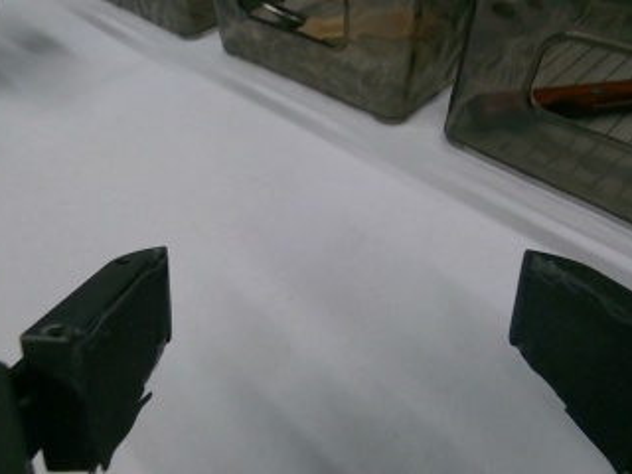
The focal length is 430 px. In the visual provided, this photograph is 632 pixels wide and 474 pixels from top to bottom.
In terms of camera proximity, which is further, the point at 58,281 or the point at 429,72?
the point at 429,72

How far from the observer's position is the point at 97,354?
63mm

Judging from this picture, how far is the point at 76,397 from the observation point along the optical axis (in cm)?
6.0

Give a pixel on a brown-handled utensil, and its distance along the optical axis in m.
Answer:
[607, 93], 0.218 m

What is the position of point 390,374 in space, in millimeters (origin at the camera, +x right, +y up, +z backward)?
(23, -44, -137)

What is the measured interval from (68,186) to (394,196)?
0.519ft

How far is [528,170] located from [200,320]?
152 mm

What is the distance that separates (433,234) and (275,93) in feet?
0.439

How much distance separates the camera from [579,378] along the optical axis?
7.9 centimetres

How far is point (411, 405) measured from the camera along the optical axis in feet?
0.428

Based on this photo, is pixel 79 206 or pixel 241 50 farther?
pixel 241 50

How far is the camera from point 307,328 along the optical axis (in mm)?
149

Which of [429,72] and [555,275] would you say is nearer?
[555,275]

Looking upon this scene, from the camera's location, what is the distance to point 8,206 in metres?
0.200

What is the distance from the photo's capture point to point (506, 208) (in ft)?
0.599

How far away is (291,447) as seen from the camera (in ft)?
0.407

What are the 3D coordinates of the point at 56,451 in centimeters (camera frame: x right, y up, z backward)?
(-3.9, -3.2, -6.2)

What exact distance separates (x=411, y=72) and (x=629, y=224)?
113mm
